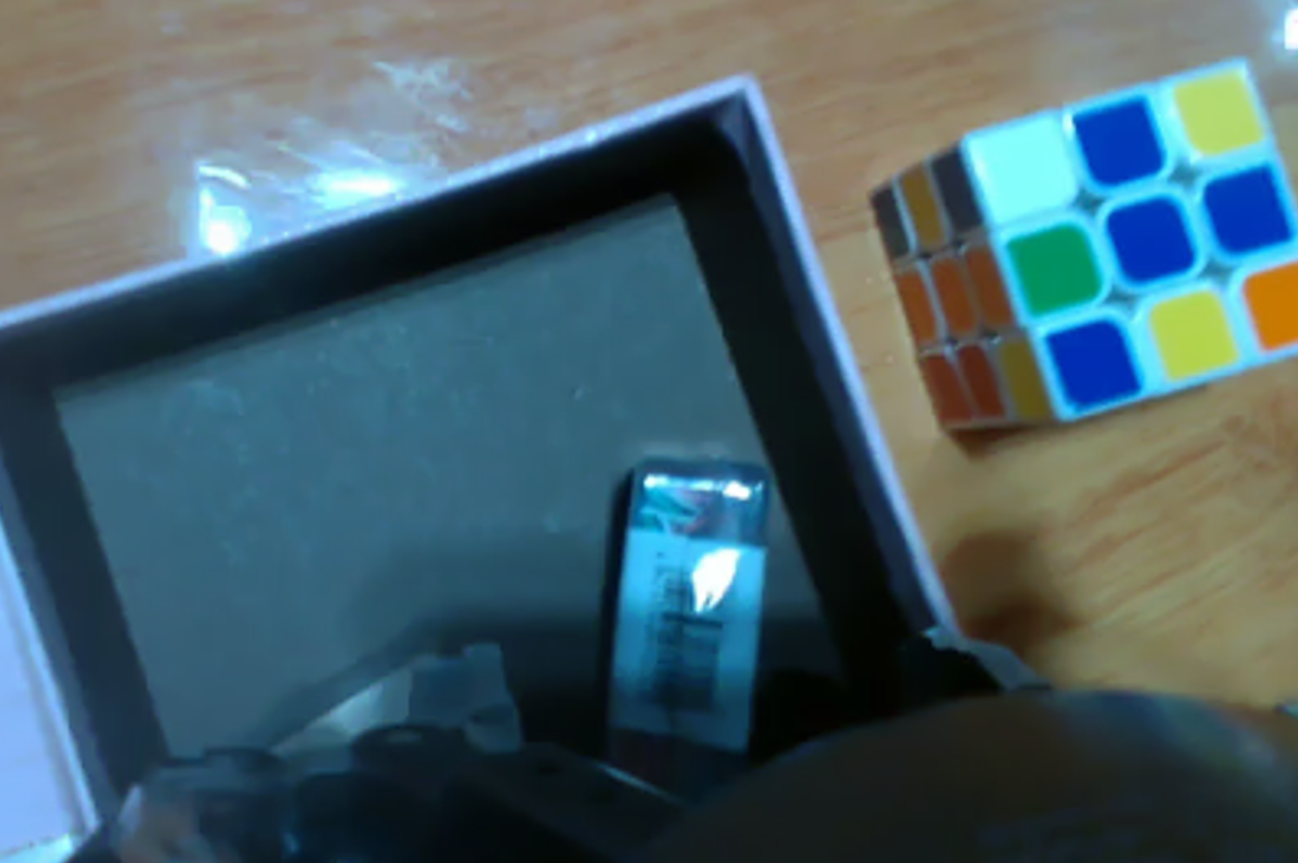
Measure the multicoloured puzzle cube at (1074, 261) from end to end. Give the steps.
Physical span: about 6.8 cm
Opposite edges: (903, 312), (1292, 197)
Apparent span = sqrt((1292 - 903)^2 + (312 - 197)^2) = 406 px
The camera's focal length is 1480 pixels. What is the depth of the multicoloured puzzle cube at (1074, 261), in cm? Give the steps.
Distance = focal length * physical span / apparent span = 1480 * 6.8 / 406 = 24.8 cm
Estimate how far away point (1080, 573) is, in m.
0.29
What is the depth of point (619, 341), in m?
0.29
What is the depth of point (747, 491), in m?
0.23
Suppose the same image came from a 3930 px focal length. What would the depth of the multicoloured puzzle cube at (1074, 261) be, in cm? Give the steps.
Distance = focal length * physical span / apparent span = 3930 * 6.8 / 406 = 65.8 cm
